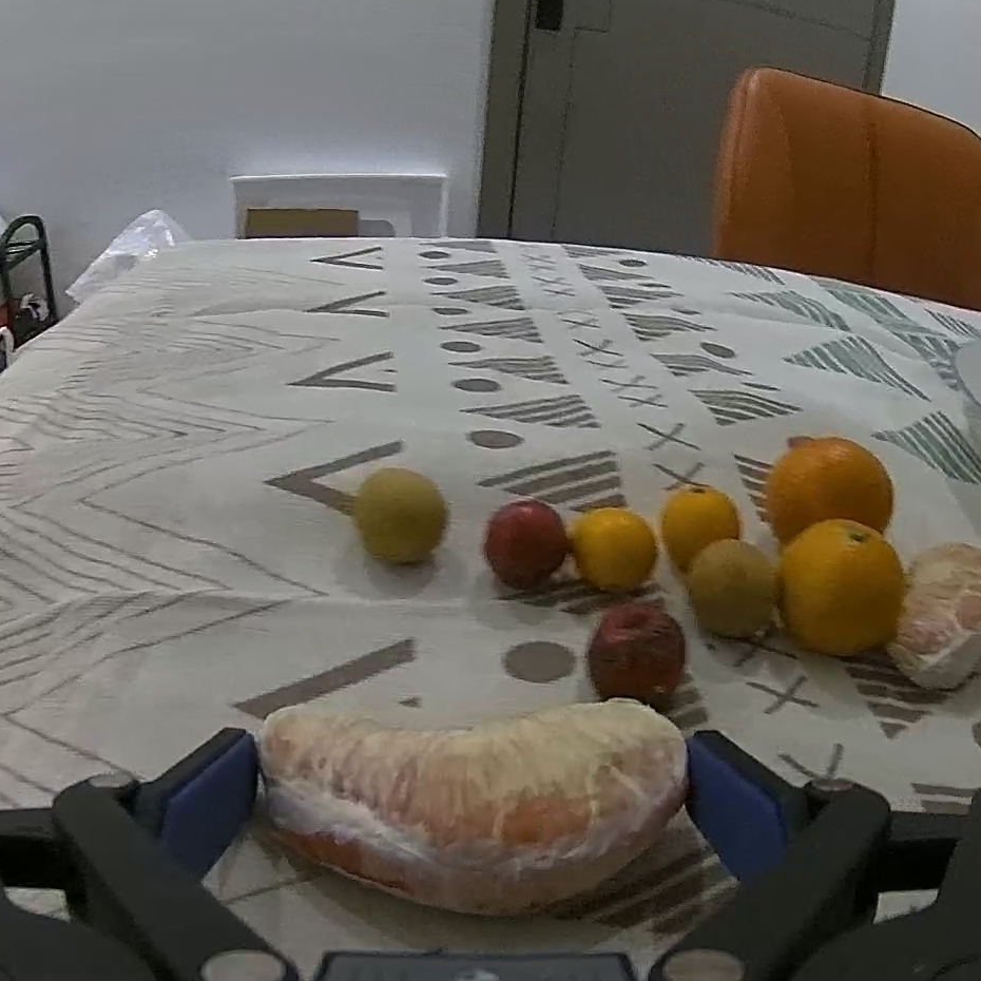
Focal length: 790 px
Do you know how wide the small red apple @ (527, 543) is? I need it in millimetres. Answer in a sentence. The span of the small red apple @ (527, 543) from edge to edge is 24 mm.
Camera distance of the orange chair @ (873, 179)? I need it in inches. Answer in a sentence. In this image, the depth of the orange chair @ (873, 179) is roughly 28 in.
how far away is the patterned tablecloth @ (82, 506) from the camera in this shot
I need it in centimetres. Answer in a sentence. From where the picture was taken, the patterned tablecloth @ (82, 506) is about 23 cm away.
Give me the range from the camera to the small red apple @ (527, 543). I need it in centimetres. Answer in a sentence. Relative to the camera, the small red apple @ (527, 543) sits at a depth of 21 cm.
